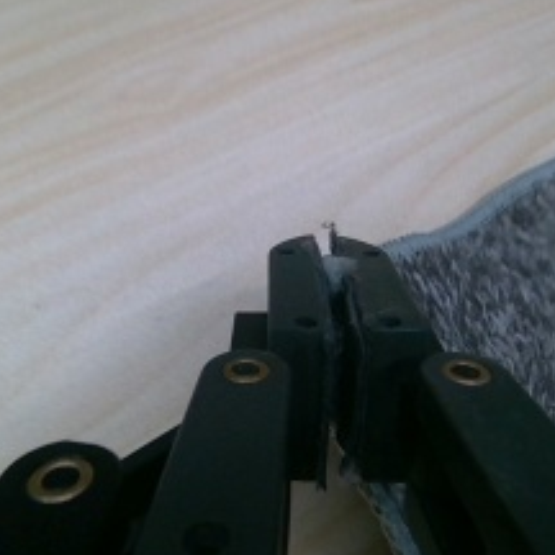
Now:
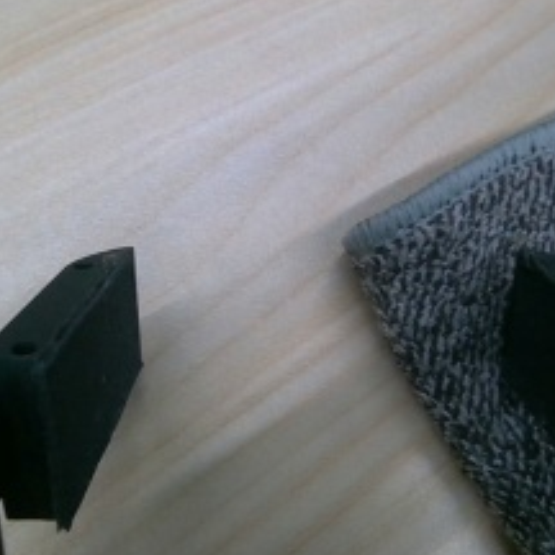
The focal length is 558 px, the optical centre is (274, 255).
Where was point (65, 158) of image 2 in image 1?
[266, 167]
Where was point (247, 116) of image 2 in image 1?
[403, 140]
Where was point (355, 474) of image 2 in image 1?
hidden
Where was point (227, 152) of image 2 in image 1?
[389, 167]
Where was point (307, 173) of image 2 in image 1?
[452, 185]
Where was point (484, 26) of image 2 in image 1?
out of view
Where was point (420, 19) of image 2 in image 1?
[532, 69]
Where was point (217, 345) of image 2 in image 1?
hidden
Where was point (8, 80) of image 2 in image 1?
[218, 108]
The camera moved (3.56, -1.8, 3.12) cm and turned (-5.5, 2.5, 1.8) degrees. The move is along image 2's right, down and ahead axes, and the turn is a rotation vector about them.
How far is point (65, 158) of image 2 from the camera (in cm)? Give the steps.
Match in image 1: (266, 167)
Lens distortion: small
With the camera's turn undone = (266, 167) rotated by (5.5, -2.5, -1.8) degrees = (238, 112)
Disparity in x = 238 - 65 = 173 px
Pixels from centre = 238 - 274 = -36 px
Depth = (focal length · move right - pixels from centre · move ahead) / disparity = (558 · 3.56 - (-36) · 3.12) / 173 = (1986.48 - (-112.32)) / 173 = 2098.8 / 173 = 12.1 cm
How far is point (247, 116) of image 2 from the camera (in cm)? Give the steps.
Match in image 1: (403, 140)
Lens distortion: small
With the camera's turn undone = (403, 140) rotated by (5.5, -2.5, -1.8) degrees = (376, 80)
Disparity in x = 376 - 247 = 129 px
Pixels from centre = 376 - 274 = 102 px
Depth = (focal length · move right - pixels from centre · move ahead) / disparity = (558 · 3.56 - 102 · 3.12) / 129 = (1986.48 - 318.24) / 129 = 1668.24 / 129 = 12.9 cm
